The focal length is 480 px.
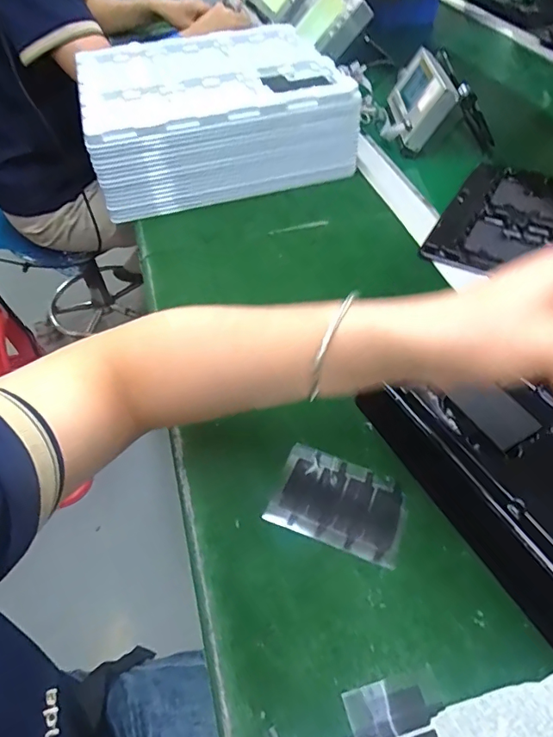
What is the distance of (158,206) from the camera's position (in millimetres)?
608

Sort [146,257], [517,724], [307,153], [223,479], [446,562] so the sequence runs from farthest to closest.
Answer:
[307,153] → [146,257] → [223,479] → [446,562] → [517,724]

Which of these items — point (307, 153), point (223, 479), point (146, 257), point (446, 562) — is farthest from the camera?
point (307, 153)

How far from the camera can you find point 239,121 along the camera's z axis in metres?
0.558

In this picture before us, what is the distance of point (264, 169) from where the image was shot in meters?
0.611

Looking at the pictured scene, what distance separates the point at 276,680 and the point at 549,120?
138.5 cm

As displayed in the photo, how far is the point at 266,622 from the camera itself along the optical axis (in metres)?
0.301

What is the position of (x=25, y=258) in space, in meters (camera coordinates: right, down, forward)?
(-0.591, -0.259, 1.137)

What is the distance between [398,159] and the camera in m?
0.682

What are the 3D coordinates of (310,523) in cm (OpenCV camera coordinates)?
(2.4, 11.0, 34.2)

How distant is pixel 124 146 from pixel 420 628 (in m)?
0.542

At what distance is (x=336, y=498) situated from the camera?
353mm

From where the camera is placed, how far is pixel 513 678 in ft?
0.907

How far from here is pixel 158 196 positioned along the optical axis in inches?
23.44

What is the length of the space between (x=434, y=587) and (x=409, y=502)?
0.193 feet

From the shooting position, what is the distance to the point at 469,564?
0.321 m

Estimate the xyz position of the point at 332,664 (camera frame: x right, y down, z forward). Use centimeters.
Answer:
(3.3, 17.5, 28.6)

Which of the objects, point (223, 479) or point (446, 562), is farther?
point (223, 479)

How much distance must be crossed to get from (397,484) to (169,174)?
443 mm

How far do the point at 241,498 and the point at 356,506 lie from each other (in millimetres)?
84

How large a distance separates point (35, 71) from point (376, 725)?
1.065 meters

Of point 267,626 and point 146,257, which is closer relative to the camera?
point 267,626

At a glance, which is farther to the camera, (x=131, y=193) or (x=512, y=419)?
(x=131, y=193)
